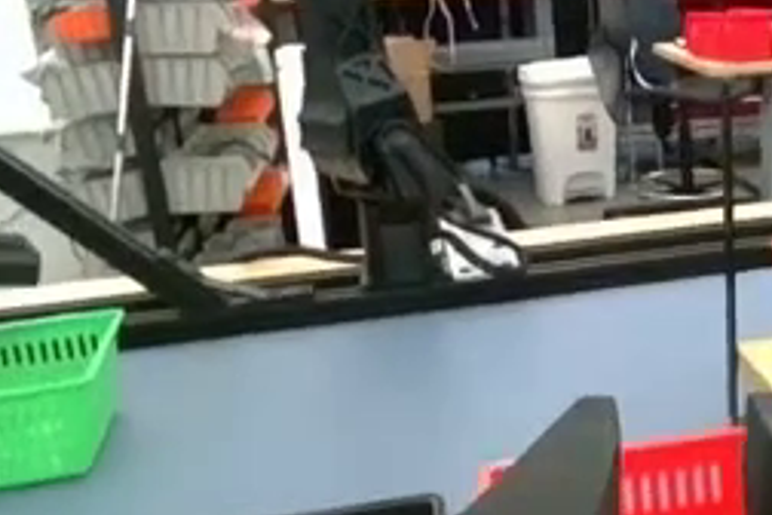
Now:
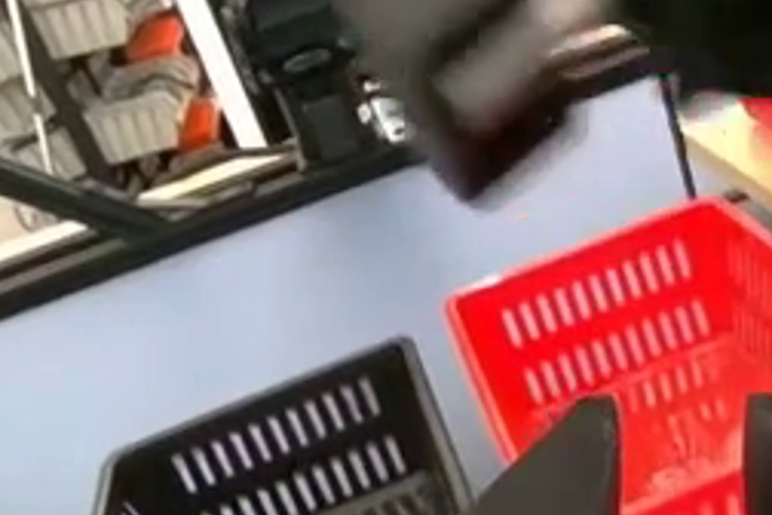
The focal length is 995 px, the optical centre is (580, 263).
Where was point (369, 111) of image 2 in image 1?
[440, 245]
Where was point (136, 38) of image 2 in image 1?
[229, 103]
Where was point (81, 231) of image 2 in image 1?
[139, 292]
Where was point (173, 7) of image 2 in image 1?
[272, 83]
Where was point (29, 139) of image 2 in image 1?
[104, 172]
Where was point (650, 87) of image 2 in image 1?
[716, 286]
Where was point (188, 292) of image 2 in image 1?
[229, 381]
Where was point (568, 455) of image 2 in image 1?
on the gripper
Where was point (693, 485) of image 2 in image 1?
out of view
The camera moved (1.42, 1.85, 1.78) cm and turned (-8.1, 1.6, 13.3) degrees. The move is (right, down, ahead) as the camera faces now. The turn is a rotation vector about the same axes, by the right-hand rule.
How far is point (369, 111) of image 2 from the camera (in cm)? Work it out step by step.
Same point in image 1: (440, 245)
Lens distortion: small
Without the rotation = (440, 245) rotated by (8.1, -1.6, -13.3) degrees = (393, 141)
Disparity in y = 141 - 111 = 30 px
Pixels from centre = 141 - 263 = -122 px
Depth = (focal length * move down - pixels from centre * move ahead) / disparity = (995 * 1.85 - (-122) * 1.78) / 30 = (1840.75 - (-217.16)) / 30 = 2057.91 / 30 = 68.6 cm
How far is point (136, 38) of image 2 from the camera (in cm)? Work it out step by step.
Same point in image 1: (229, 103)
Lens distortion: small
Without the rotation = (229, 103) rotated by (8.1, -1.6, -13.3) degrees = (142, 46)
Disparity in y = 46 - 38 = 8 px, too small to triangulate
Estimated depth: about 249.1 cm
